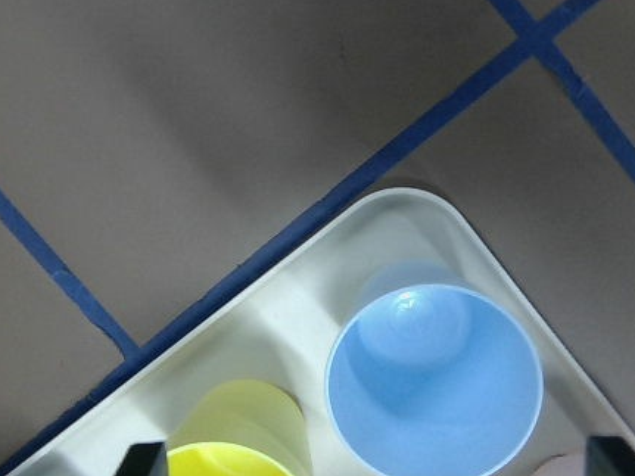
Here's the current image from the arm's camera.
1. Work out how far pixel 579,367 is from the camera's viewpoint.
approximately 313 mm
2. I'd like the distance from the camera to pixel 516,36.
approximately 283 mm
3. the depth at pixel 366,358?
approximately 298 mm
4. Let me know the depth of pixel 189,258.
approximately 305 mm
